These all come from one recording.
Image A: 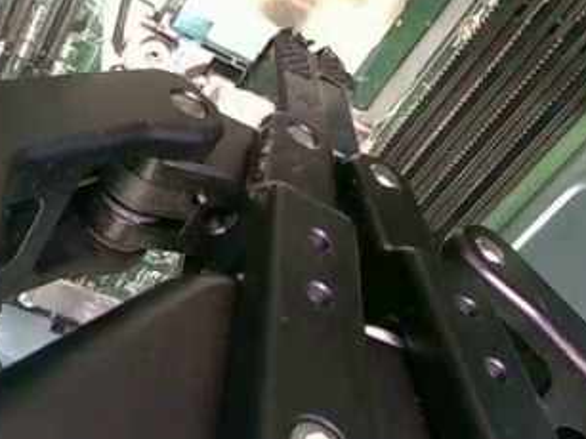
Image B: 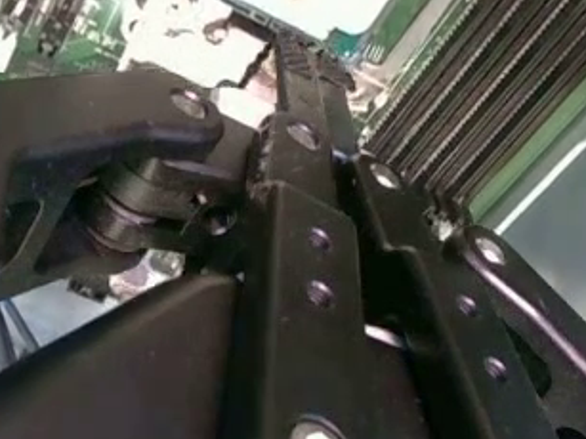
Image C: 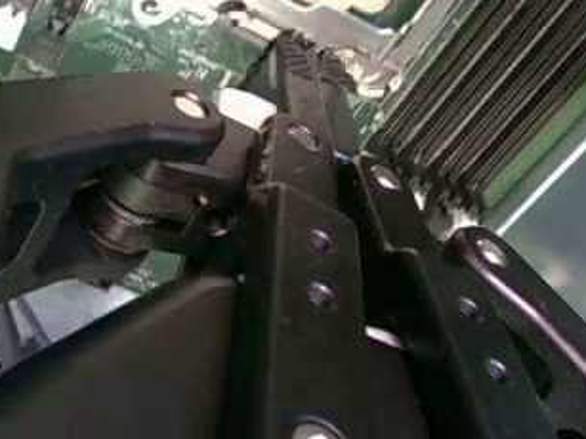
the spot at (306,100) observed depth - 0.144 m.
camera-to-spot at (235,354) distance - 0.078 m.
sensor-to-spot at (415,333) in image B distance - 0.095 m.
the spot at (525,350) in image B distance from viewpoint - 0.111 m.
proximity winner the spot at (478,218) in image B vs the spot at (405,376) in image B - The spot at (405,376) in image B.
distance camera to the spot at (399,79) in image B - 0.204 m.
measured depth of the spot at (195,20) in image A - 0.174 m.
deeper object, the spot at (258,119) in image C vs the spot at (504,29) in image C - The spot at (504,29) in image C.
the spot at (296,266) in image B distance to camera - 0.086 m.
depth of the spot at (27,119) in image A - 0.088 m.
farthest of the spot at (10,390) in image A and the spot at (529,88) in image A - The spot at (529,88) in image A.
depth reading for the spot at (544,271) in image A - 0.209 m.
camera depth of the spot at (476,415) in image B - 0.080 m.
